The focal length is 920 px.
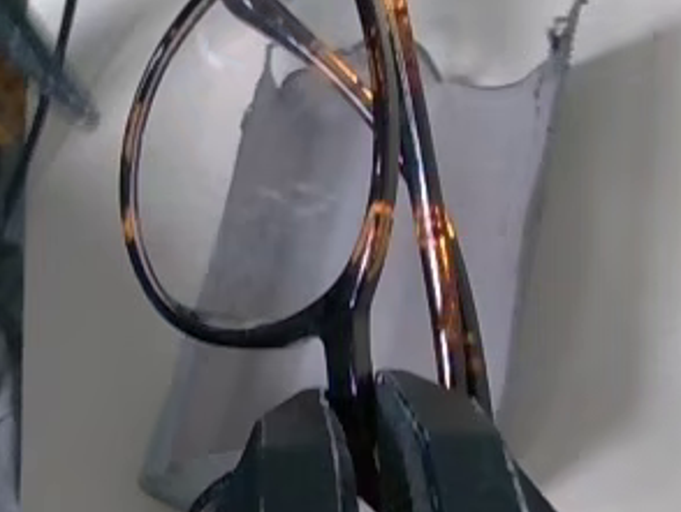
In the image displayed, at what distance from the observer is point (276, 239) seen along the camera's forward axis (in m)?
0.27

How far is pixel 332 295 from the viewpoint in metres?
0.11

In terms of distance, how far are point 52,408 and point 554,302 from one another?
6.76 inches

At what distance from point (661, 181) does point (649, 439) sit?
0.07 m

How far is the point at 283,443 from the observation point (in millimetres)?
77

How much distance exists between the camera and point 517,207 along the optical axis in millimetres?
260

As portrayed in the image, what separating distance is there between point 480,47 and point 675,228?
0.337ft

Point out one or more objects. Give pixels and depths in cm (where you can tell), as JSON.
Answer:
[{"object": "case", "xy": [492, 235], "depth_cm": 25.9}, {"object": "glasses", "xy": [306, 140]}]

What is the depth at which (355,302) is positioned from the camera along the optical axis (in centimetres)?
10.4

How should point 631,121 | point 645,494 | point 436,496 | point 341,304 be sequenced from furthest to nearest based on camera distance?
point 631,121 → point 645,494 → point 341,304 → point 436,496

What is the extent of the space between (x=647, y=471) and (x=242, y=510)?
152 mm

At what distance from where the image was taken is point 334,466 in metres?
0.07

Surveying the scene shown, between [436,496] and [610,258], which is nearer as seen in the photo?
[436,496]

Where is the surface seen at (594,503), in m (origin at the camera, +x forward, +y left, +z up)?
(0.201, -0.056, -0.055)

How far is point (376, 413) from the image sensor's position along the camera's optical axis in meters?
0.10

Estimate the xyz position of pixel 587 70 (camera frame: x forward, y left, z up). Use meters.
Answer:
(0.281, -0.073, 0.054)

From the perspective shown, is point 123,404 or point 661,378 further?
point 123,404

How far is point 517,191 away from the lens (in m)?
0.26
